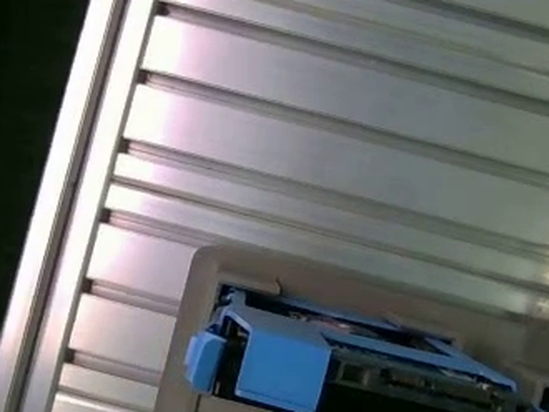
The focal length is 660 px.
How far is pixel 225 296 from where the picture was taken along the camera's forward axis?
31.3 centimetres

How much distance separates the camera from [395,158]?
36.8cm

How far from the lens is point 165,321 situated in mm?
361

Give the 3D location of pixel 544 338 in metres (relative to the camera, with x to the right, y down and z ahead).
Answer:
(0.148, 0.073, 0.365)

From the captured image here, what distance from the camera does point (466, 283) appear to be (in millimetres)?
368

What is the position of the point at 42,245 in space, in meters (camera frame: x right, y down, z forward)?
(-0.127, 0.021, 0.358)

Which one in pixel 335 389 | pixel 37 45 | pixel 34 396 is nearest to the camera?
pixel 335 389

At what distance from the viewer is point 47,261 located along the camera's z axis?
35.9 centimetres

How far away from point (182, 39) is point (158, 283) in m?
0.136

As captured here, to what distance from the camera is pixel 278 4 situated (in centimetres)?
36.7

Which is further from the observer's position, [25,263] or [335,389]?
[25,263]

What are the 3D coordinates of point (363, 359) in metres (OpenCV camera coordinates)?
(0.029, 0.050, 0.213)

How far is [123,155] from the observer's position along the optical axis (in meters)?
0.362

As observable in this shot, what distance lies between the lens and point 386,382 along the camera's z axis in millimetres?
210

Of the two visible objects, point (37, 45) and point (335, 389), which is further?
point (37, 45)

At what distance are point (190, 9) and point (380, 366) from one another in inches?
9.36

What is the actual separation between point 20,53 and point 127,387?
0.957 metres

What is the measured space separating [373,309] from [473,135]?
11.2 cm

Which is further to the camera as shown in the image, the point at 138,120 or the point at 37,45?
the point at 37,45

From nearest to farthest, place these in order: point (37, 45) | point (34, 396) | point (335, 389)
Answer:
point (335, 389) → point (34, 396) → point (37, 45)

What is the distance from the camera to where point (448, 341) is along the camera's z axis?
0.321 meters

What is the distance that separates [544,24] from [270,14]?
0.155 metres

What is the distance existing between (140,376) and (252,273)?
8.5 centimetres
